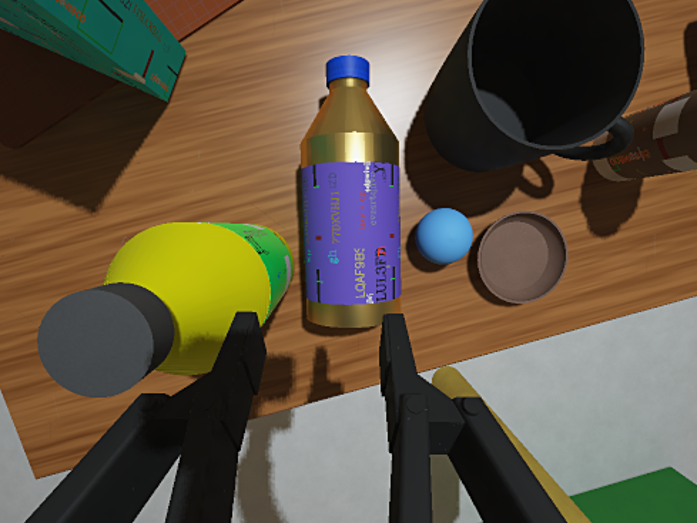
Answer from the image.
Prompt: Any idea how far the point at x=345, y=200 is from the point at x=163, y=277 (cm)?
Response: Around 12.2 cm.

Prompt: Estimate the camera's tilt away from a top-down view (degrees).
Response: Around 6°.

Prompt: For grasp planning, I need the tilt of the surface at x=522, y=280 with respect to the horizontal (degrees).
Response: Around 1°.

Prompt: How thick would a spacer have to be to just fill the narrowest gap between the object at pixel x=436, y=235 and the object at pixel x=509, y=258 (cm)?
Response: Around 1.1 cm.

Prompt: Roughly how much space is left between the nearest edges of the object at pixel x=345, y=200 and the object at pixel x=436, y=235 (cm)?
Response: Around 1.6 cm.

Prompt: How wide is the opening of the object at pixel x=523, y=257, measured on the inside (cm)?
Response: Around 7.0 cm.

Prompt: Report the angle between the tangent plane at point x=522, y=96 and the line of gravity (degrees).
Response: Around 90°.

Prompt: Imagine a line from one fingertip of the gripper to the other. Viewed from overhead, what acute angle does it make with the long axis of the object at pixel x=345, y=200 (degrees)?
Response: Around 88°.

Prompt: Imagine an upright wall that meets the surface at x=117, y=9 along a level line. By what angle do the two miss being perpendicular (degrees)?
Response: Around 90°.

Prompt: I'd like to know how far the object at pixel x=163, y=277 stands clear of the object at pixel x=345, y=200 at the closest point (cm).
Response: Around 1.1 cm.

